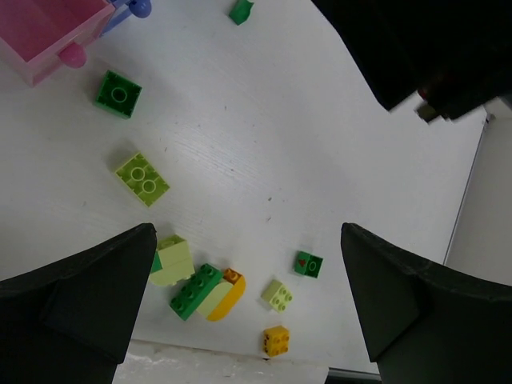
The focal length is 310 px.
Operator: A graduated filter darkens the photo progressively toward its bottom edge. Which of the thin dark green lego at x=118, y=95 or the dark green plastic brick at x=241, y=18 gets darkened more?
Robot: the thin dark green lego
Operator: If the gripper's shell got scuffed by the thin dark green lego at x=118, y=95, which side, left or right in the camera's view, would the scuff least likely be on?
Robot: right
Operator: Which way should the thin dark green lego at x=118, y=95 be pushed to move it toward the nearest side edge of the photo, left or right?
Robot: left
